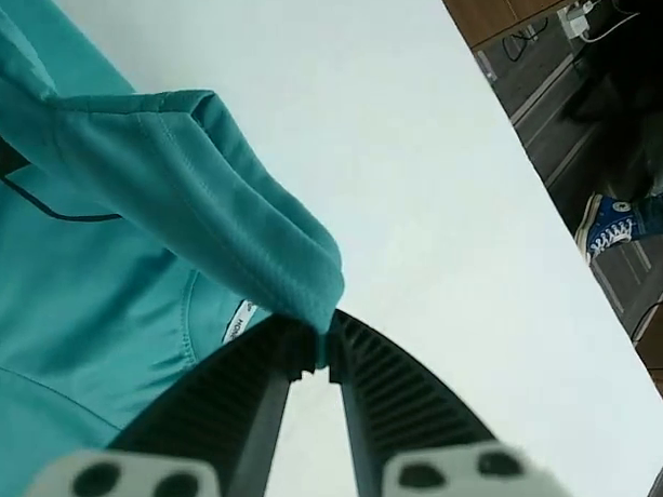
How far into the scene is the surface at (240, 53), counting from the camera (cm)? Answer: 31.8
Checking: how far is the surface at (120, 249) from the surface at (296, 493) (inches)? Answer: 7.6
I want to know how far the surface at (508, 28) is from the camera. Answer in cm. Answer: 121.8
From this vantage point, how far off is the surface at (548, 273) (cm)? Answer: 45.0
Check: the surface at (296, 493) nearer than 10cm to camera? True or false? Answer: false
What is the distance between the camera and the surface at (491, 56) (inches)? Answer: 58.1
